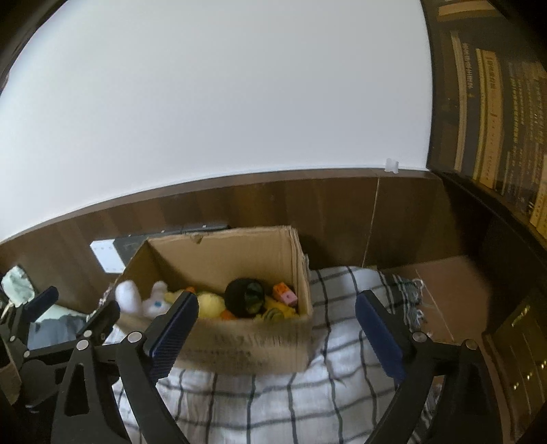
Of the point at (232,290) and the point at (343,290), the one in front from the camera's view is the point at (232,290).
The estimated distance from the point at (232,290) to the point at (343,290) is 0.195 m.
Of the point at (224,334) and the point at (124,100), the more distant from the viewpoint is the point at (124,100).
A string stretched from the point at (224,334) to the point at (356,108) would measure 0.357 m.
